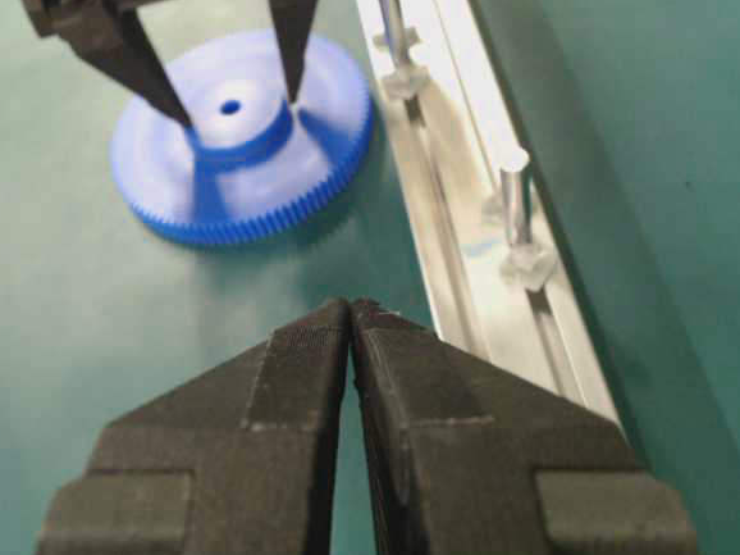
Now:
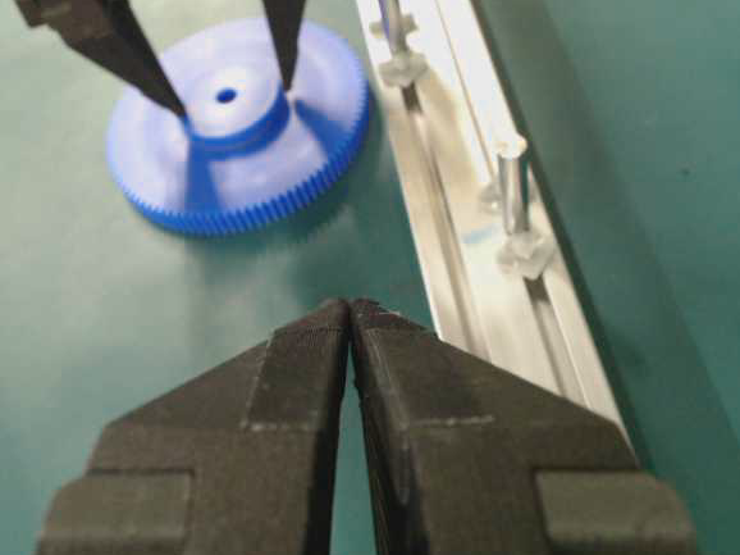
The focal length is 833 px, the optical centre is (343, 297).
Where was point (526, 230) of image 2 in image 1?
[528, 242]
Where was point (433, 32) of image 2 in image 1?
[435, 44]
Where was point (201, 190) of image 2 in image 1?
[206, 201]
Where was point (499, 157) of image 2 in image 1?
[502, 170]
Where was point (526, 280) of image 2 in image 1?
[528, 291]
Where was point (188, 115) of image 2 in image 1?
[194, 126]
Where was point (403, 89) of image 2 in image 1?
[406, 101]
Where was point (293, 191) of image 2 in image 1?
[296, 202]
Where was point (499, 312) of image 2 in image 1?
[501, 322]
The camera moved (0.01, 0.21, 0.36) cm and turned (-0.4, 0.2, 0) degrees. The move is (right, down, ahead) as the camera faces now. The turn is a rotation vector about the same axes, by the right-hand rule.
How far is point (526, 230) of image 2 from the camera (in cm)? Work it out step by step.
In image 1: (528, 242)
Lens distortion: small
With the camera's turn undone = (528, 242) rotated by (0.4, -0.2, 0) degrees = (525, 236)
Shift in y = 236 - 230 = 6 px, too small to triangulate
Estimated depth ≈ 34.9 cm
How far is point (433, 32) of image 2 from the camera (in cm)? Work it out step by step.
In image 1: (435, 44)
Lens distortion: small
With the camera's turn undone = (435, 44) rotated by (0.4, -0.2, 0) degrees = (432, 38)
Shift in y = 38 - 32 = 6 px, too small to triangulate
Estimated depth ≈ 43.0 cm
